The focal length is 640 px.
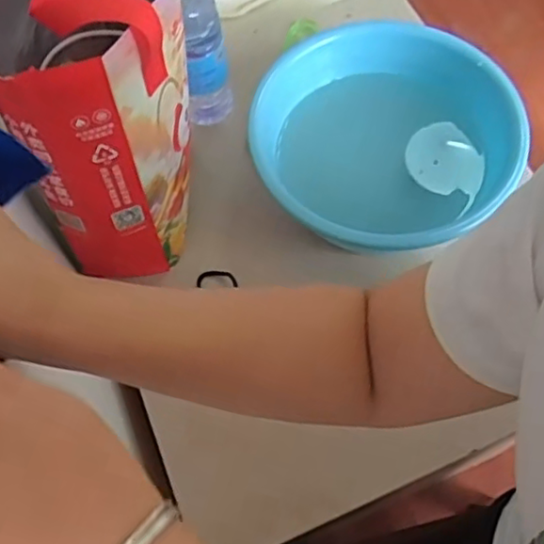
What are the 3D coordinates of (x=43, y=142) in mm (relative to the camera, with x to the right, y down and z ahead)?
(-155, -88, 436)

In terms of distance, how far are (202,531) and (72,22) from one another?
1.301ft

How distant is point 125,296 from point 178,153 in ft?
0.808

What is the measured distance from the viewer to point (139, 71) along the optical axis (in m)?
0.429

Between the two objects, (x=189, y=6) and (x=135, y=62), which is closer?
(x=135, y=62)

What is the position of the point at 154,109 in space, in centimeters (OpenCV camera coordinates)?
(-8.7, -12.0, 47.3)

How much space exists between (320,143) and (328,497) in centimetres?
33.5

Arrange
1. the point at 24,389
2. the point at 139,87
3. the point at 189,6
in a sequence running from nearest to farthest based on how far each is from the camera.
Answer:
1. the point at 24,389
2. the point at 139,87
3. the point at 189,6

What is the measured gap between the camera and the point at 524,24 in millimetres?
1556

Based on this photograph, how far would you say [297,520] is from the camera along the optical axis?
534 millimetres

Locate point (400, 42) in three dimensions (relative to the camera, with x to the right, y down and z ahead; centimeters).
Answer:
(13.0, -23.2, 63.9)

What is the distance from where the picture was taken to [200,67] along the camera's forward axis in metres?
0.627

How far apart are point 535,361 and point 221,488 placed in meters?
0.334

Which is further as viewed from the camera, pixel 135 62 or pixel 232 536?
pixel 232 536

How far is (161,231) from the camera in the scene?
22.81 inches

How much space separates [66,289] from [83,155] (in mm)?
191

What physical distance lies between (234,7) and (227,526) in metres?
0.705

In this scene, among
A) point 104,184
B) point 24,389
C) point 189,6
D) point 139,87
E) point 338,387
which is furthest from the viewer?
point 189,6

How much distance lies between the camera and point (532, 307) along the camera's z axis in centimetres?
28.5

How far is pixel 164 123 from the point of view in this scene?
0.497 meters

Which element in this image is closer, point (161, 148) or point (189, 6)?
point (161, 148)

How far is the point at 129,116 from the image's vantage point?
0.447 meters

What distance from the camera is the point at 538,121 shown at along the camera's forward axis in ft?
4.718
